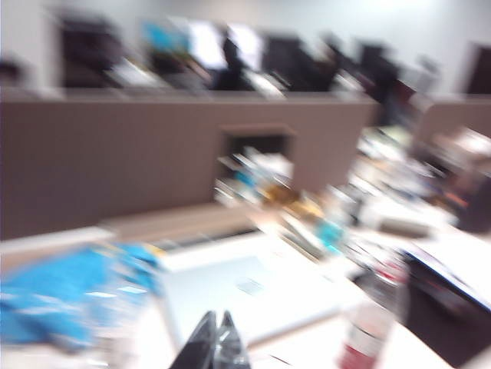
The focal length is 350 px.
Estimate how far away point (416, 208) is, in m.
1.171
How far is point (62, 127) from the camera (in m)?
0.718
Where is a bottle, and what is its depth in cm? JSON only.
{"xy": [382, 307], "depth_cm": 44.6}
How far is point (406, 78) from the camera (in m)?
3.544
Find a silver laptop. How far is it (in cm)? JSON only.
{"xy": [270, 303], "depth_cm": 65.4}
